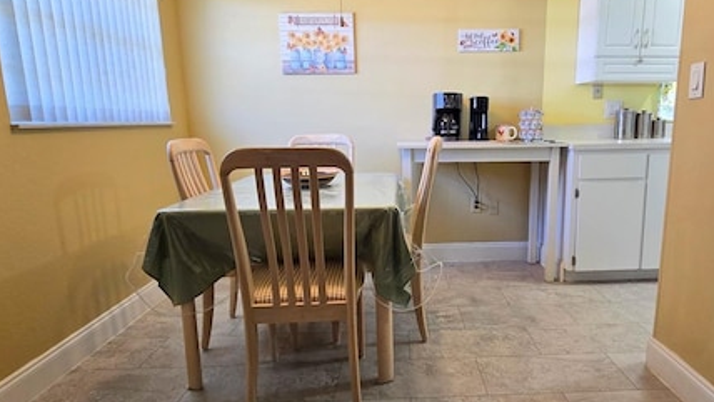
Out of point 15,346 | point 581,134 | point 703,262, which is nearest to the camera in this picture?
point 703,262

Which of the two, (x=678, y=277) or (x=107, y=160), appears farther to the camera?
(x=107, y=160)

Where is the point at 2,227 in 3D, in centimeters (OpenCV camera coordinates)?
(-125, 10, 189)

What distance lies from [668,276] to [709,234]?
0.31 m

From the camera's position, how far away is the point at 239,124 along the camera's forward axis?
3.58m

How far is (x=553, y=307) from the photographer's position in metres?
2.59

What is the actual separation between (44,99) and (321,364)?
5.21ft

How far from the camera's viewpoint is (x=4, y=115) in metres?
1.94

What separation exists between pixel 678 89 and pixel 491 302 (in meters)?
1.48

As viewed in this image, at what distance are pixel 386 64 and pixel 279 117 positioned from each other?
84 centimetres

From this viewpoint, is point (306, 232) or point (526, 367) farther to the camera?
point (526, 367)

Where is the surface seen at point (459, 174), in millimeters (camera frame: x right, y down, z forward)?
(773, -195, 3555)

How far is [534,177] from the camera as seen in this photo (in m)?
3.44

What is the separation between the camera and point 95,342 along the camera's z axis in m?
2.37

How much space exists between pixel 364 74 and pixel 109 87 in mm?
1565

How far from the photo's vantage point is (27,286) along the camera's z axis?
200 cm

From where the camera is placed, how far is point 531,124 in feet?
10.8

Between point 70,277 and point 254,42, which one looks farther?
point 254,42

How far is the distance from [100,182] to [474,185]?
2.35 m

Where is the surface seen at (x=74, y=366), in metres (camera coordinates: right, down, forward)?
(-1.20, 0.71, 2.20)

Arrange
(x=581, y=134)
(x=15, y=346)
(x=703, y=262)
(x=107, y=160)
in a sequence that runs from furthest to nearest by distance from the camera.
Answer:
(x=581, y=134), (x=107, y=160), (x=15, y=346), (x=703, y=262)

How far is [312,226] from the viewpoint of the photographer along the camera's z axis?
1.58 meters

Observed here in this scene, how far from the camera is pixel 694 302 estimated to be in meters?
1.60
